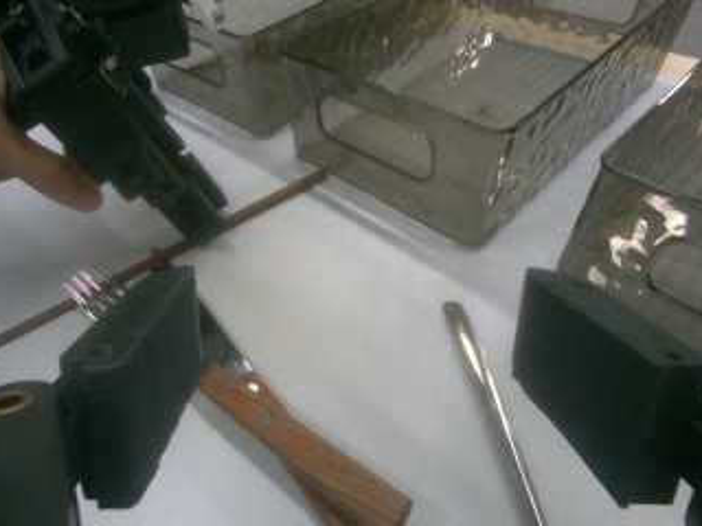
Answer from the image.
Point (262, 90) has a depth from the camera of 33 cm.
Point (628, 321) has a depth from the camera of 8 cm.
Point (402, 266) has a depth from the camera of 27 cm.
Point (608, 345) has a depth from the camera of 8 cm.
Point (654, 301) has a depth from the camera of 21 cm.
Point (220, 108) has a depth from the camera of 37 cm.
